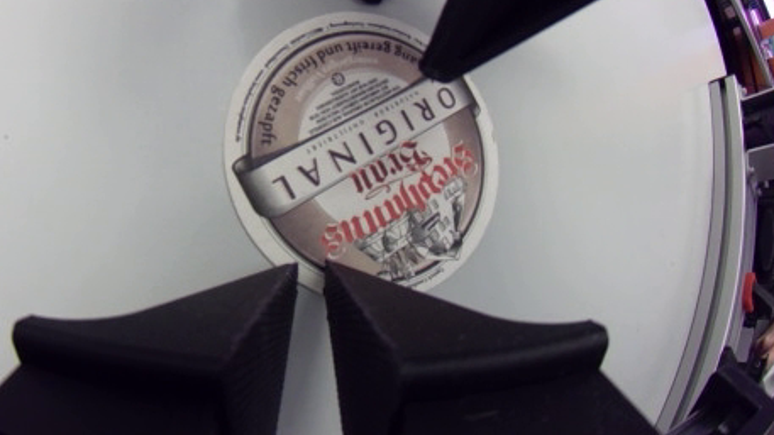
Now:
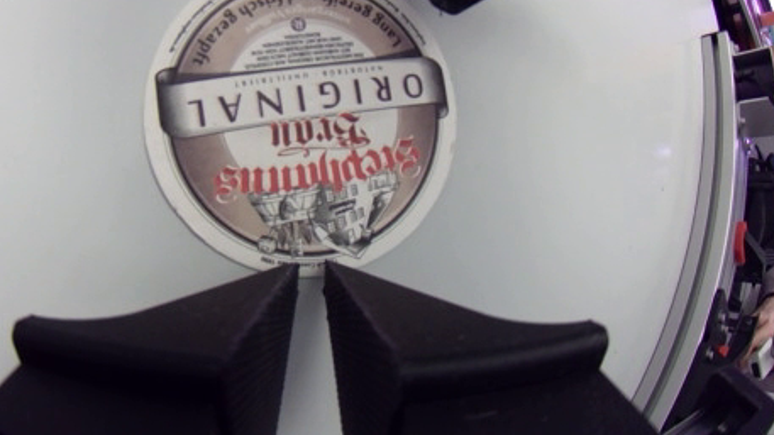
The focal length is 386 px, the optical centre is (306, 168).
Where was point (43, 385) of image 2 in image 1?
on the gripper
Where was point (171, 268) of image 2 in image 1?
hidden
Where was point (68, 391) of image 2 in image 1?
on the gripper
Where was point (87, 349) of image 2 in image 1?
on the gripper
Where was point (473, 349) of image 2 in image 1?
on the gripper
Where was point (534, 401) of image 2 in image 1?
on the gripper
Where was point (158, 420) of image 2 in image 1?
on the gripper
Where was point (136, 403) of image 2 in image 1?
on the gripper
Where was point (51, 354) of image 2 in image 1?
on the gripper
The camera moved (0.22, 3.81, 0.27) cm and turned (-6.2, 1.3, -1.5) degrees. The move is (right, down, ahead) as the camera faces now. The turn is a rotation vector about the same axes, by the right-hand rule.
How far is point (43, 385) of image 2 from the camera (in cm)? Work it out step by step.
Same point in image 1: it moves with the camera, so can't triangulate
Estimated depth ≈ 4.7 cm
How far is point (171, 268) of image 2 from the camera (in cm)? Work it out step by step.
Same point in image 1: hidden, so can't triangulate
Estimated depth ≈ 10.6 cm
